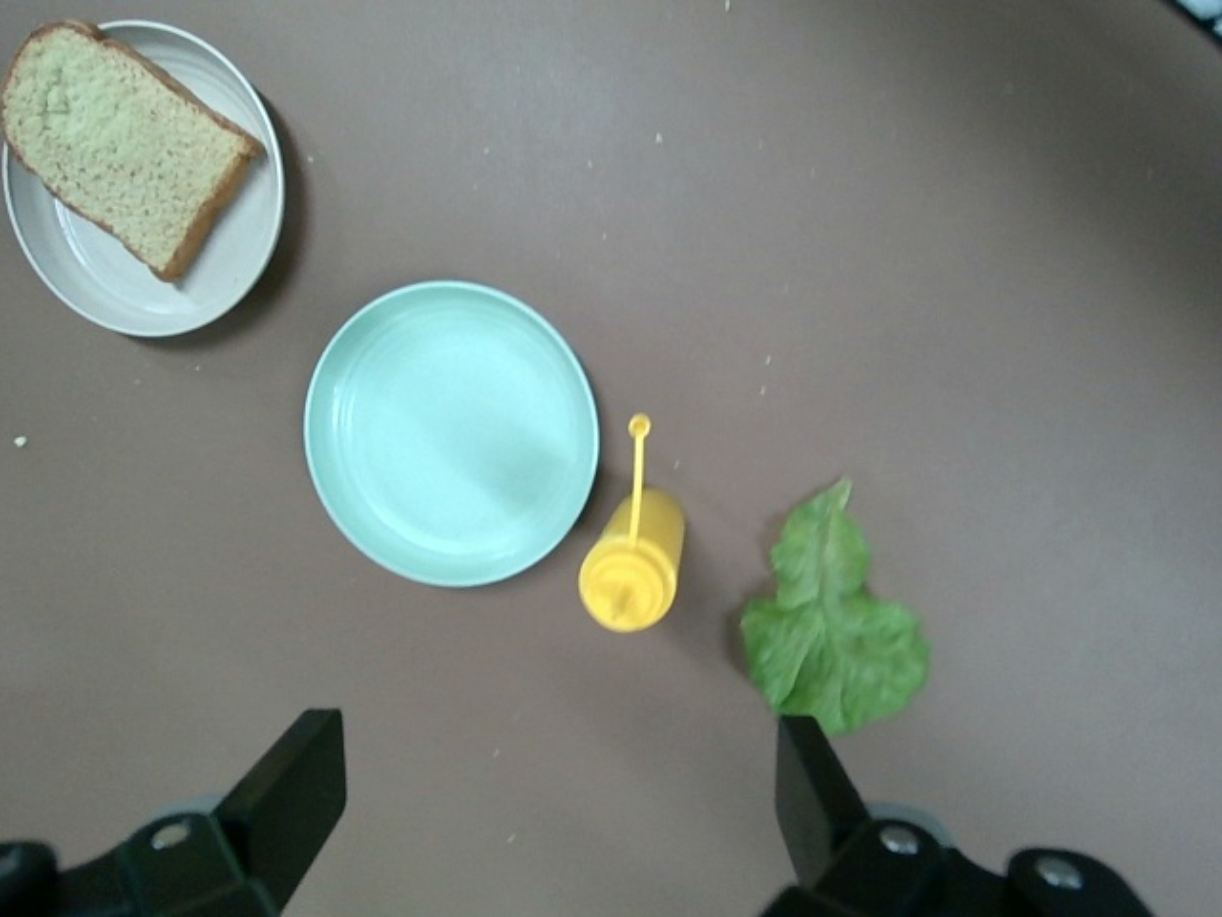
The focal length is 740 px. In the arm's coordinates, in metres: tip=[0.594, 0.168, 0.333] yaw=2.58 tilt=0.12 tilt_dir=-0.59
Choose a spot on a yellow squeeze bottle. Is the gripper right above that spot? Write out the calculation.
Yellow squeeze bottle: pixel (631, 572)
Spot straight below the gripper: (638, 535)
Gap right in the picture: about -0.003 m
Gap up in the picture: about -0.012 m
Picture right, in the arm's axes = (cos(yaw), sin(yaw)) = (cos(2.58), sin(2.58)) = (-0.846, 0.533)
Picture up, in the arm's axes = (-sin(yaw), cos(yaw)) = (-0.533, -0.846)
Move = gap right * picture right + gap up * picture up = -0.003 * (-0.846, 0.533) + (-0.012) * (-0.533, -0.846) = (0.009, 0.009) m
New position = tip + move = (0.594, 0.168) + (0.009, 0.009) = (0.603, 0.177) m
Distance to move = sqrt(0.009^2 + 0.009^2) = 0.013 m
Lined up (within 0.02 m)? 0.013 < 0.02, so yes
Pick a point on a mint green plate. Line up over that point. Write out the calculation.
Mint green plate: pixel (451, 419)
Spot straight below the gripper: (638, 535)
Gap right in the picture: about -0.135 m
Gap up in the picture: about 0.052 m
Picture right, in the arm's axes = (cos(yaw), sin(yaw)) = (cos(2.58), sin(2.58)) = (-0.846, 0.533)
Picture up, in the arm's axes = (-sin(yaw), cos(yaw)) = (-0.533, -0.846)
Move = gap right * picture right + gap up * picture up = -0.135 * (-0.846, 0.533) + 0.052 * (-0.533, -0.846) = (0.086, -0.116) m
New position = tip + move = (0.594, 0.168) + (0.086, -0.116) = (0.680, 0.052) m
Distance to move = sqrt(0.086^2 + (-0.116)^2) = 0.144 m
Lined up to begin with (within 0.02 m)? 0.144 >= 0.02, so no
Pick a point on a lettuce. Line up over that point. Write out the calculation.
Lettuce: pixel (837, 654)
Spot straight below the gripper: (638, 535)
Gap right in the picture: about 0.120 m
Gap up in the picture: about -0.104 m
Picture right, in the arm's axes = (cos(yaw), sin(yaw)) = (cos(2.58), sin(2.58)) = (-0.846, 0.533)
Picture up, in the arm's axes = (-sin(yaw), cos(yaw)) = (-0.533, -0.846)
Move = gap right * picture right + gap up * picture up = 0.120 * (-0.846, 0.533) + (-0.104) * (-0.533, -0.846) = (-0.046, 0.152) m
New position = tip + move = (0.594, 0.168) + (-0.046, 0.152) = (0.548, 0.320) m
Distance to move = sqrt((-0.046)^2 + 0.152^2) = 0.159 m
Lined up to begin with (within 0.02 m)? 0.159 >= 0.02, so no
